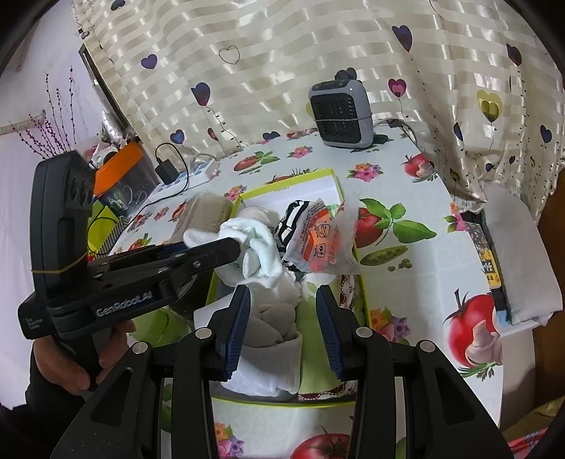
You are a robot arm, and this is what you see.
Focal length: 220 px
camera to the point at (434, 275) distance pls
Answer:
6.7 inches.
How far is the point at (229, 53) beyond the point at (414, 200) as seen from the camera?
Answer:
4.4 inches.
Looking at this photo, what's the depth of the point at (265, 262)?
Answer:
7.0 inches.
